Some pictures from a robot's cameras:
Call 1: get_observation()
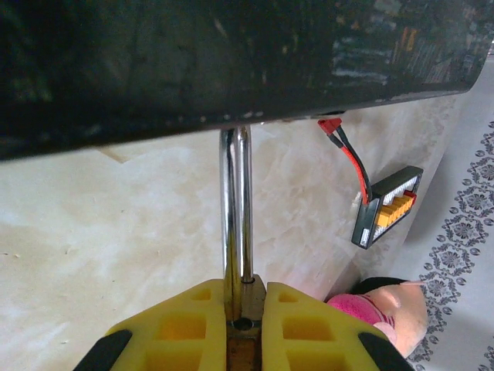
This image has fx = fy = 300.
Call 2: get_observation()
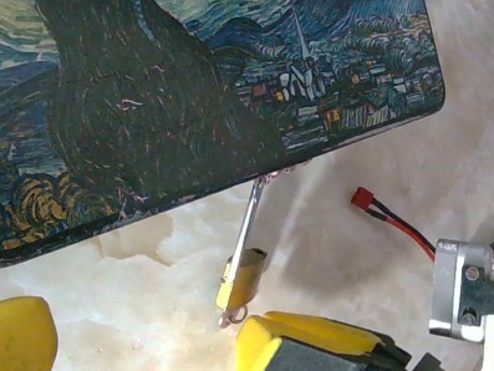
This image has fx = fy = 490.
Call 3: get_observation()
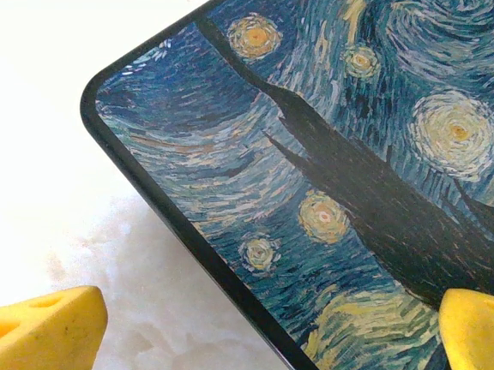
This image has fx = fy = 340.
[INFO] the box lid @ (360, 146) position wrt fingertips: right 2.5 centimeters, up 3.6 centimeters, forward 3.0 centimeters
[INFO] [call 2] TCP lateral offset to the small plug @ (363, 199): right 4.1 centimeters
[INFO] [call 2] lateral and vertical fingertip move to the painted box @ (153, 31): left 5.2 centimeters, up 3.3 centimeters
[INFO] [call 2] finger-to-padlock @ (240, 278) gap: 16.6 centimeters
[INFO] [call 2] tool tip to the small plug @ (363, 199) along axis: 22.0 centimeters
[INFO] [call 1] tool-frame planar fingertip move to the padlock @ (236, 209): left 0.4 centimeters, up 3.5 centimeters
